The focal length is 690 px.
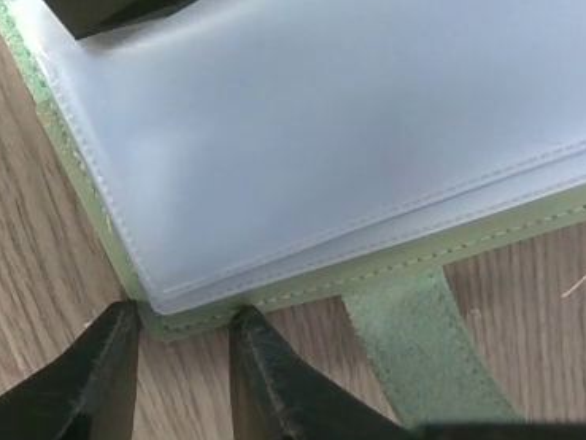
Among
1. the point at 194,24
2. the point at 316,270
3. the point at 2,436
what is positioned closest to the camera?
the point at 2,436

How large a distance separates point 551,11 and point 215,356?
94 mm

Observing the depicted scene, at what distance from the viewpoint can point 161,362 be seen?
0.502ft

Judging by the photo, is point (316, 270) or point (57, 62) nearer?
point (57, 62)

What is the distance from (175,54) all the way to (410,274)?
6.6cm

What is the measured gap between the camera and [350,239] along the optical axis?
0.132 m

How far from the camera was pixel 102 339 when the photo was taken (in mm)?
115

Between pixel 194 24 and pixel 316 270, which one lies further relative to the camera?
pixel 316 270

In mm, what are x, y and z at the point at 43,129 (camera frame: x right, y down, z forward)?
(-48, -17, 127)

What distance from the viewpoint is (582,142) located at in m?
0.128

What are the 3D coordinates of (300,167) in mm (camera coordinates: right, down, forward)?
(1, -9, 125)

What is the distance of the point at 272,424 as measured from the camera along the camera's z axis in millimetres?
82

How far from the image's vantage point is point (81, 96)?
0.117m

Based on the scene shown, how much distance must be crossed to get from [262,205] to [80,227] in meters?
0.039

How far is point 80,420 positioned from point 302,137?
64mm

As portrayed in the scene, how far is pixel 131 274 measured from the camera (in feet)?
0.449

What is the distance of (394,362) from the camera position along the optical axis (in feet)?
0.489

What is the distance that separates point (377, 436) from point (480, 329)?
0.086m

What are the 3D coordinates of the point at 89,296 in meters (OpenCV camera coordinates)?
(-0.044, 0.016, 0.143)

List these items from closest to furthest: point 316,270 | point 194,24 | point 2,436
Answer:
1. point 2,436
2. point 194,24
3. point 316,270

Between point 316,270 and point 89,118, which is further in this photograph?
point 316,270

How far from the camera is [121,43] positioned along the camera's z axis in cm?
11.4

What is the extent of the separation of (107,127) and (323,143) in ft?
0.126
